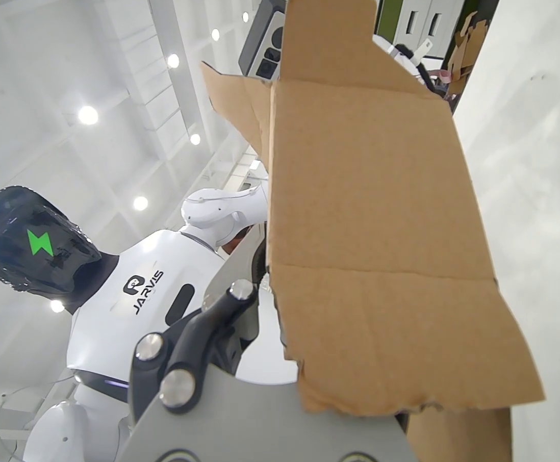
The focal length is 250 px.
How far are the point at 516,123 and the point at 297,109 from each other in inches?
15.67

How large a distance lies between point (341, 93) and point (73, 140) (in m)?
4.91

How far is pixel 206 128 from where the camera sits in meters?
5.48

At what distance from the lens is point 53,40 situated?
2.95m

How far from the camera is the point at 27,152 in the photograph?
314.4 cm

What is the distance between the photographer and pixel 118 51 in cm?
362.8

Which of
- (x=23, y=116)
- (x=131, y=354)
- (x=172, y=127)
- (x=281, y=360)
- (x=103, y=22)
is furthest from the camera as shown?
(x=172, y=127)

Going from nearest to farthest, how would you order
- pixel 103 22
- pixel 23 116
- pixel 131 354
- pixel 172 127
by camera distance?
pixel 131 354, pixel 23 116, pixel 103 22, pixel 172 127

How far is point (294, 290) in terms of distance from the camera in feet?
0.20

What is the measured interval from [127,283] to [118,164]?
4.84 m

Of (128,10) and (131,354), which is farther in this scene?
(128,10)

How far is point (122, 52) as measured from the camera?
3625 mm

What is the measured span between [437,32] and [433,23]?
52 millimetres

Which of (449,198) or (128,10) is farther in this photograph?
(128,10)

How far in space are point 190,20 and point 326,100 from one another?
19.331 feet

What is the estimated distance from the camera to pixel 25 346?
320.2cm

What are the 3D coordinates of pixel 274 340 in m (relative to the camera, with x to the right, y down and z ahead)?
(-0.014, 0.188, 0.422)

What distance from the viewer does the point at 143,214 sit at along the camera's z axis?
182.25 inches

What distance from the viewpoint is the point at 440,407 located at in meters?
0.05

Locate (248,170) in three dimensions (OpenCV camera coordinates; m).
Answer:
(-0.916, -1.622, 6.458)

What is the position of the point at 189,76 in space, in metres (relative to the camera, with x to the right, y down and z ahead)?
(-1.829, -3.067, 4.590)

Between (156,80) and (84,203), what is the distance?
254.5 cm

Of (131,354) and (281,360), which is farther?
(281,360)
